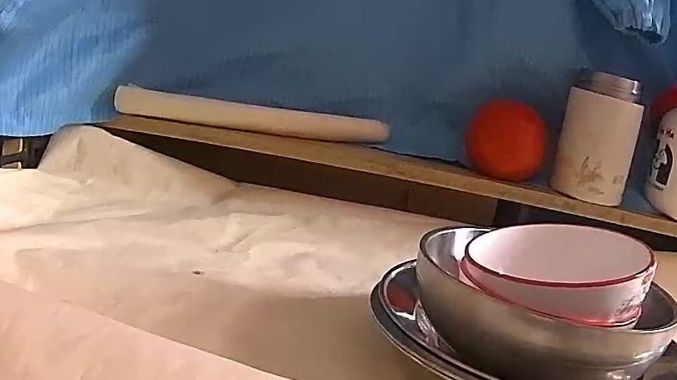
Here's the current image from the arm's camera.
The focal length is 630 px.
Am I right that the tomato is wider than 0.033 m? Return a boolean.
True
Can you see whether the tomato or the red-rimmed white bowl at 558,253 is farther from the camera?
The tomato.
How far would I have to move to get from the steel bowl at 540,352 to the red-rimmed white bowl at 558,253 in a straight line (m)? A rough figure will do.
Approx. 0.07 m.
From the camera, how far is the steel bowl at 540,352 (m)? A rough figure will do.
Approx. 0.24 m.
